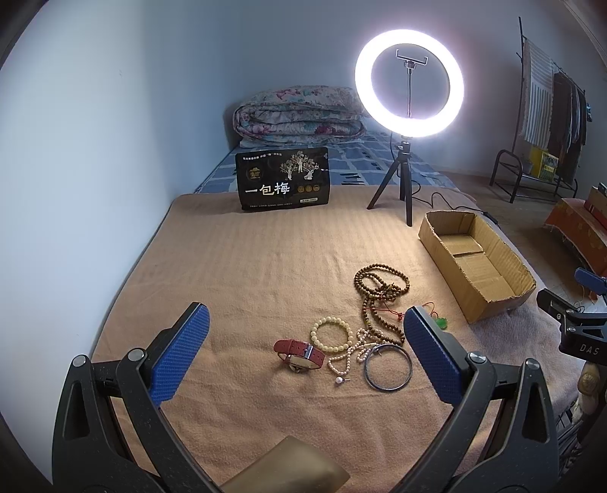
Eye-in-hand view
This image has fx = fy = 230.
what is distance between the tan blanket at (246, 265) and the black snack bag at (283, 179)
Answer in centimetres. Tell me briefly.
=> About 24.9 centimeters.
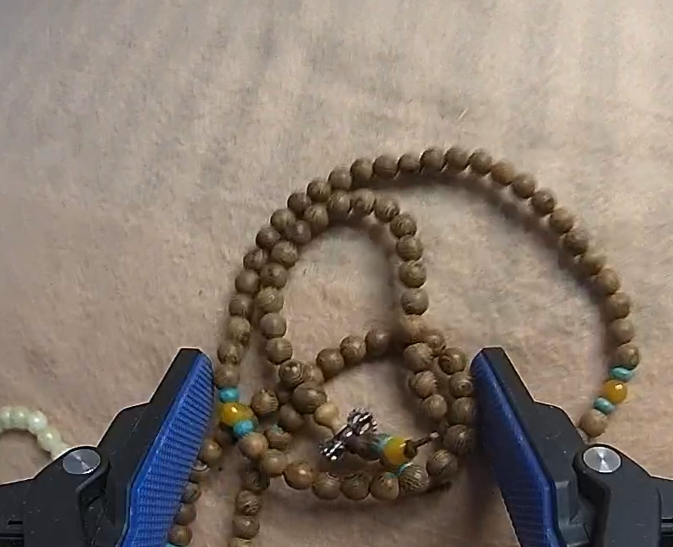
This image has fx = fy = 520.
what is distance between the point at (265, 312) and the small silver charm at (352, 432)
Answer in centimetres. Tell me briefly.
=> About 3.8 centimeters.
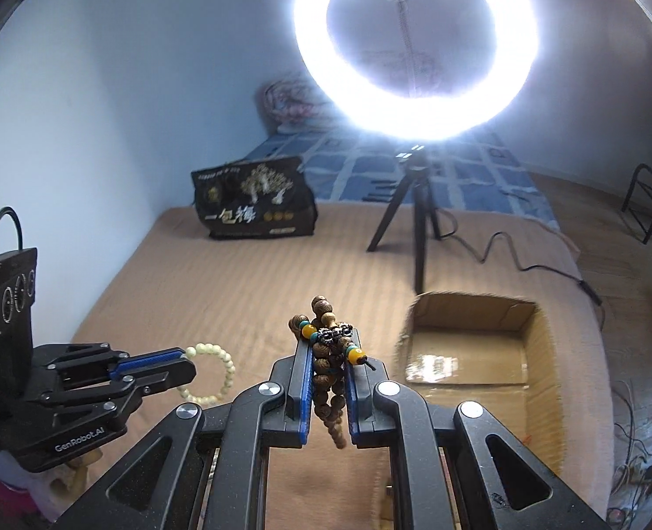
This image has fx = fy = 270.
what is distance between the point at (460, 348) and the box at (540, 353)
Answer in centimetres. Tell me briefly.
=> About 10.4 centimeters.
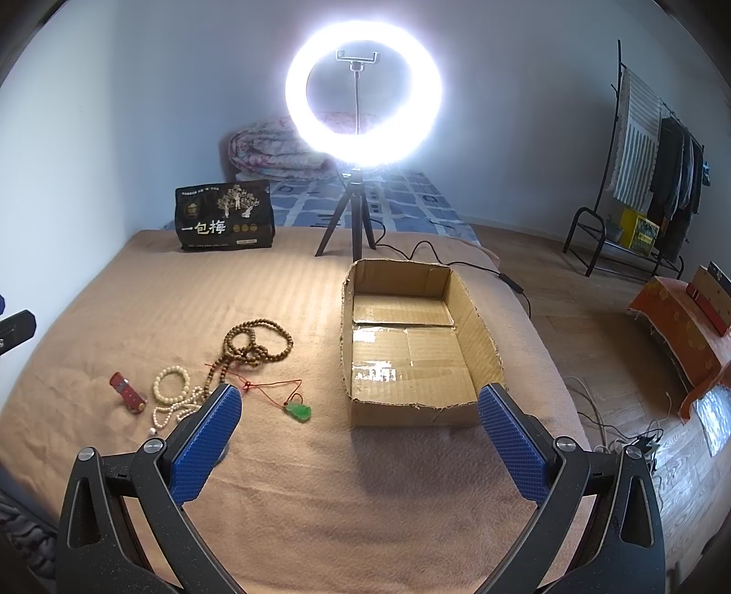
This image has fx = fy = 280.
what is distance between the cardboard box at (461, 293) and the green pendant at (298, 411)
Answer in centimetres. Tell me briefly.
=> About 28.2 centimeters.
